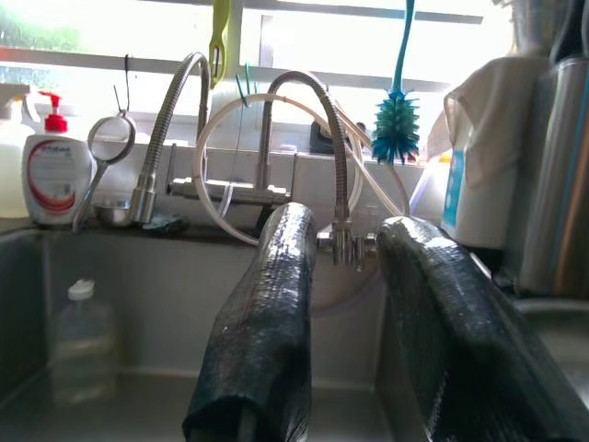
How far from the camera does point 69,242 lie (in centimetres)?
57.1

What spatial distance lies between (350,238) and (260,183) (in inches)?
7.47

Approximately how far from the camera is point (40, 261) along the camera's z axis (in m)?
0.563

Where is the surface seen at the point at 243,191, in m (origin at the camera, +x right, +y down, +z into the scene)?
(-0.077, -0.034, 0.561)

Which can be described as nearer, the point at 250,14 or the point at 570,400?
the point at 570,400

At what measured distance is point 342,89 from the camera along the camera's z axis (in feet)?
2.031

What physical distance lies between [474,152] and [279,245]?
444 mm

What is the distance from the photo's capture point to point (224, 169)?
0.603m

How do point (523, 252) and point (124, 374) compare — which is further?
point (124, 374)

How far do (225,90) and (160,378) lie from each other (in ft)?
1.557

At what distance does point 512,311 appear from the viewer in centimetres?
6.0

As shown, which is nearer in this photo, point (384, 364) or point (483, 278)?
point (483, 278)

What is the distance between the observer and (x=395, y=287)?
0.083 meters

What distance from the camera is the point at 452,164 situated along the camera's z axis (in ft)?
1.775

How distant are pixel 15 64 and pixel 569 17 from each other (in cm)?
80.5

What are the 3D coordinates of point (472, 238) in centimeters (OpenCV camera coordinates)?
(23.3, 3.2, 48.1)

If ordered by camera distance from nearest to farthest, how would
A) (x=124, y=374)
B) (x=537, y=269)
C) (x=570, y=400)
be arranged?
(x=570, y=400)
(x=537, y=269)
(x=124, y=374)

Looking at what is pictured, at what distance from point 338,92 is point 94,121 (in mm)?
403

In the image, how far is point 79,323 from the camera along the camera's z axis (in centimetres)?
52.2

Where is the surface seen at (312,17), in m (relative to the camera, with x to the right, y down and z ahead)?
(0.030, -0.323, 0.603)

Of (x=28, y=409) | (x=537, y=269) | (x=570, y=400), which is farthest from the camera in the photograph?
(x=28, y=409)

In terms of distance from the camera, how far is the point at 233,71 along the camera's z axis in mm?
579

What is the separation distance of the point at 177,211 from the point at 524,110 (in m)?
0.503
